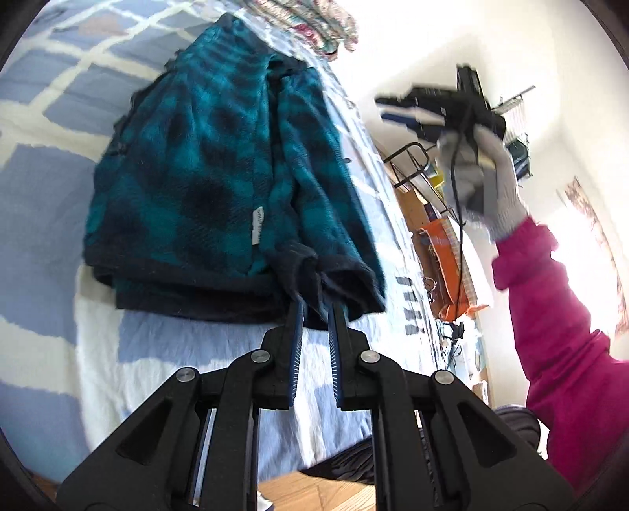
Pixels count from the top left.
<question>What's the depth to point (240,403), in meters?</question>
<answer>Roughly 0.055 m.</answer>
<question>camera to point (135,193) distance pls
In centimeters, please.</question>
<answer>Looks like 11.6 cm.</answer>
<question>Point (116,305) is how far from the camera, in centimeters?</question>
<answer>10.5 cm from the camera.</answer>
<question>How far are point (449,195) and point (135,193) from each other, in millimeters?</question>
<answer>287 mm or so.</answer>
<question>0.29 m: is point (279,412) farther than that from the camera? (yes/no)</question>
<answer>No</answer>
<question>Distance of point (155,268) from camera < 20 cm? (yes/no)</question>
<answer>Yes</answer>
